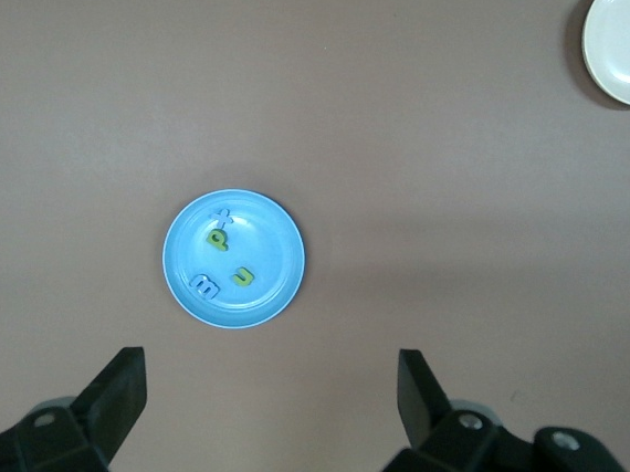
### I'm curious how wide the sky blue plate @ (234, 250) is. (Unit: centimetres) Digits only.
19.9

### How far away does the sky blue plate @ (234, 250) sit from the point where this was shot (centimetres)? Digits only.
62.2

